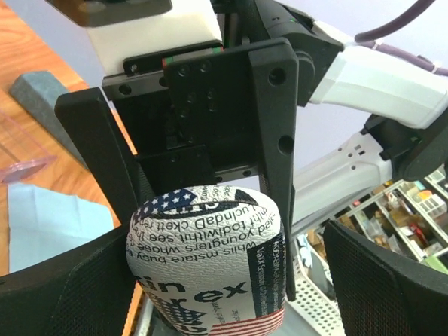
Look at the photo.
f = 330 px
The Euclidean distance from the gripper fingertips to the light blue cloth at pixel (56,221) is 12.0 in.
